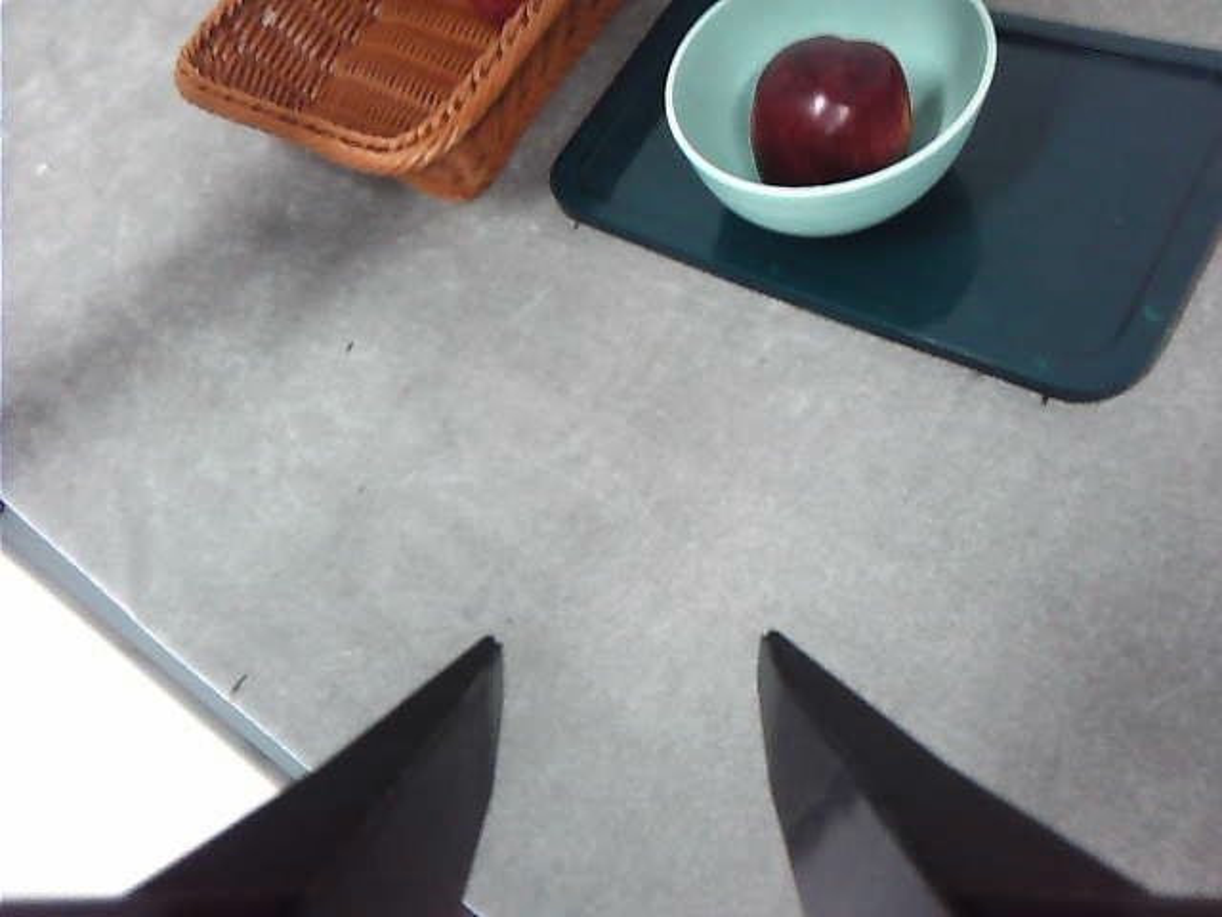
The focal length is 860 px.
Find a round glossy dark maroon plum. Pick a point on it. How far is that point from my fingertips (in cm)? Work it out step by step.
Where the fingertips would meet: at (633, 662), depth: about 12.3 cm
Round glossy dark maroon plum: at (829, 109), depth: about 31.5 cm
Ahead = object depth - fingertip depth = 31.5 - 12.3 = 19.2 cm
Right of the fingertips: about 7.3 cm
Down from the fingertips: about -15.6 cm
Straight-line distance = sqrt(ahead^2 + right^2 + down^2) = sqrt(19.2^2 + 7.3^2 + (-15.6)^2) = 25.8 cm
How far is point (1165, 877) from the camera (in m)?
0.243
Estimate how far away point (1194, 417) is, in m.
0.292
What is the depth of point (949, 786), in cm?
8.1
